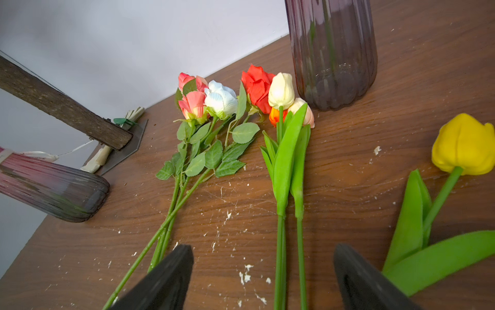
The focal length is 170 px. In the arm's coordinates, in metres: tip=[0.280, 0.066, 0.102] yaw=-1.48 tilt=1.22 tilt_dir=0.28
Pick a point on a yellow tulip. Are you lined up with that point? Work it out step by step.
Yellow tulip: pixel (449, 152)
Going straight down, the gripper lands at: (304, 278)
Error right in the picture ≈ 0.133 m
Error up in the picture ≈ 0.069 m
Picture right, in the arm's axes = (cos(yaw), sin(yaw)) = (cos(-1.48), sin(-1.48)) = (0.091, -0.996)
Picture up, in the arm's axes = (-sin(yaw), cos(yaw)) = (0.996, 0.091)
Move = error right × picture right + error up × picture up = 0.133 × (0.091, -0.996) + 0.069 × (0.996, 0.091) = (0.081, -0.126) m
Goal = tip + move = (0.280, 0.066) + (0.081, -0.126) = (0.361, -0.060) m
Distance to move = √(0.081² + (-0.126)²) = 0.150 m
Lined up (within 0.02 m)? 0.150 ≥ 0.02, so no
